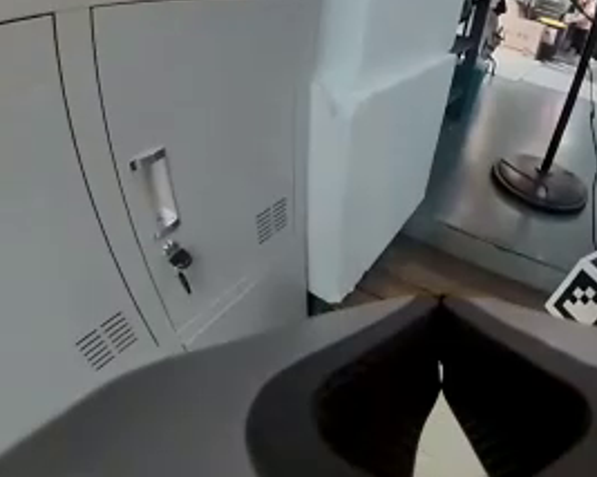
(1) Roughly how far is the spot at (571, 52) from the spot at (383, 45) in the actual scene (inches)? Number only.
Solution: 174.8
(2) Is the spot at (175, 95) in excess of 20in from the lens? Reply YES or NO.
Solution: NO
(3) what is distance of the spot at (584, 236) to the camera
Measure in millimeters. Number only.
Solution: 899
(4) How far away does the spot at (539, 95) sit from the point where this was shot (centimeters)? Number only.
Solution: 190.2
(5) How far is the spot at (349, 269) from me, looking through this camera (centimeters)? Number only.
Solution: 77.8
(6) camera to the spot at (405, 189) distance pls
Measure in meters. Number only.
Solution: 0.855
